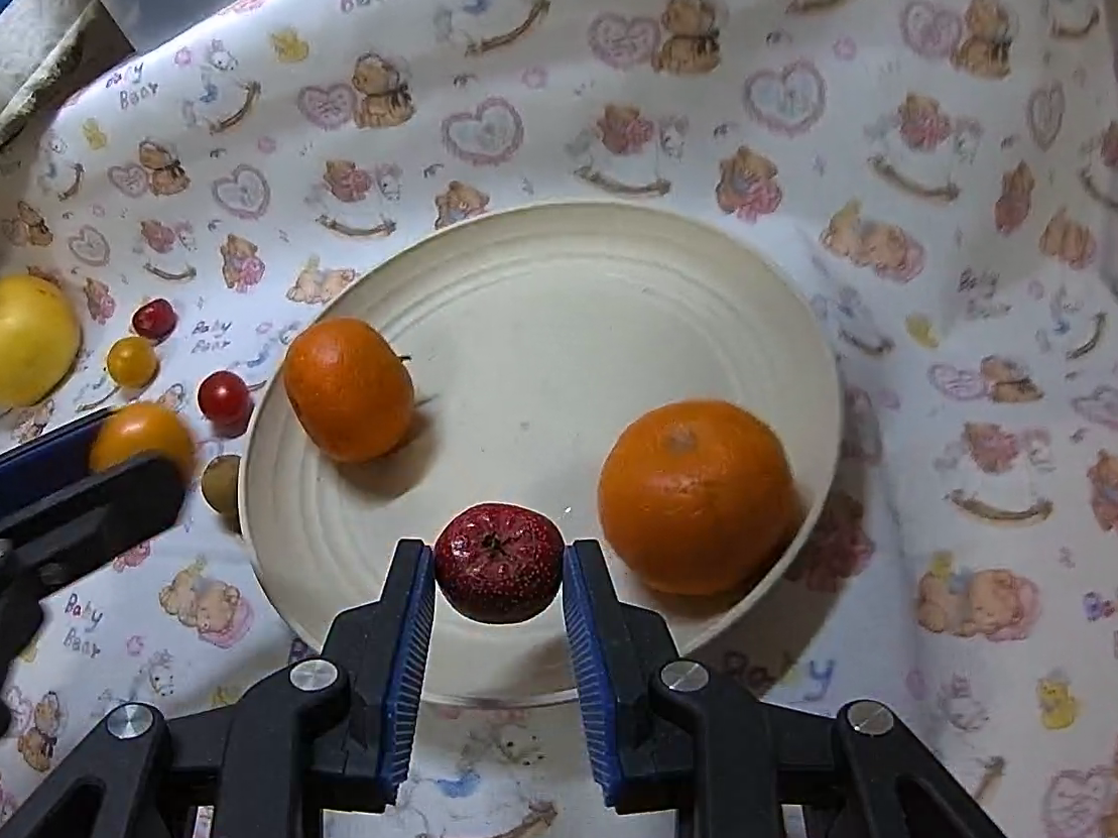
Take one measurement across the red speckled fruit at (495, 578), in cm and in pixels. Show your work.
Real size ~ 2.5 cm
Edges: (491, 624), (502, 503)
Size in the image = sqrt((502 - 491)**2 + (624 - 503)**2) = 121 px
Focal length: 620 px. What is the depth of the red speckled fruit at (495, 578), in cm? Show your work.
Distance from the camera = focal length * real size / size in the image = 620 * 2.5 / 121 = 12.8 cm
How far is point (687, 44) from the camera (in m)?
0.210
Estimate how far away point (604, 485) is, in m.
0.154
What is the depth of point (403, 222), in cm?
29.2
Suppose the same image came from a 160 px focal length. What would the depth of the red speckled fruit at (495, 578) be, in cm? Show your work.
Distance from the camera = focal length * real size / size in the image = 160 * 2.5 / 121 = 3.3 cm
